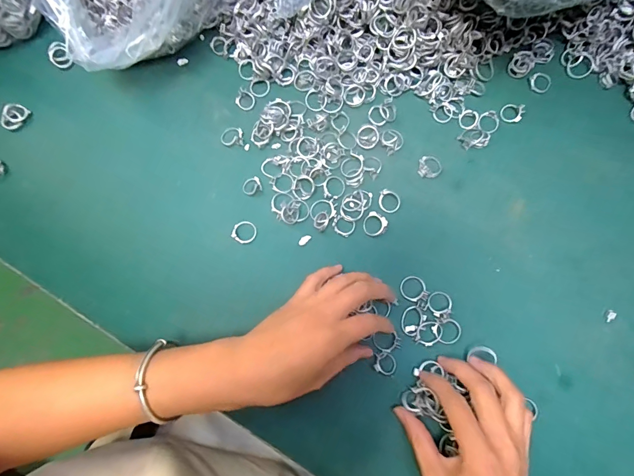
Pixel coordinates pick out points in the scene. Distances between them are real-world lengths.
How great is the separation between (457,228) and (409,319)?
0.097 m

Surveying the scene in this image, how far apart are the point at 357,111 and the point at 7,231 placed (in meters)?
0.359

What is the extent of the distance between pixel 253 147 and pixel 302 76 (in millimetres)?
90

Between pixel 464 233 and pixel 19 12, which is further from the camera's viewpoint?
pixel 19 12

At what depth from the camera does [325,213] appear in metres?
0.353

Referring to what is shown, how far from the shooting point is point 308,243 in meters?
0.353

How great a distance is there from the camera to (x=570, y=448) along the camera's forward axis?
305mm

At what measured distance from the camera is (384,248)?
0.352 metres

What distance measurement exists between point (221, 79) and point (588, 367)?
0.436 metres

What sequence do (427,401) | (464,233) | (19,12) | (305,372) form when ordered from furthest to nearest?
(19,12) → (464,233) → (427,401) → (305,372)

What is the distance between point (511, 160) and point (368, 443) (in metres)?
0.285

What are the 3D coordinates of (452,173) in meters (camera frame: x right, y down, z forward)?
(0.130, -0.062, 0.366)

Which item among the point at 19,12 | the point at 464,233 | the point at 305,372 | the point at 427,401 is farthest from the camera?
the point at 19,12

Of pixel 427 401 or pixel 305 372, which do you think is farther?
pixel 427 401

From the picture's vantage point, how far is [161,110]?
1.281 feet

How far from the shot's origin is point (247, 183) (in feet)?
1.203

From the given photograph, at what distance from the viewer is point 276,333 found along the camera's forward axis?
0.934ft

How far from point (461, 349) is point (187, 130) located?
13.00 inches

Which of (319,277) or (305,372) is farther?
(319,277)

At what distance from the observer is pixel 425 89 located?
0.380 m

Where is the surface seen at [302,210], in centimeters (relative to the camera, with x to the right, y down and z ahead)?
(-1.3, -2.6, 35.8)

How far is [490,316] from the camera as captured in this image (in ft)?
1.093

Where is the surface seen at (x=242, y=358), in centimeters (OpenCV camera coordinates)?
(-5.3, 8.6, 27.4)
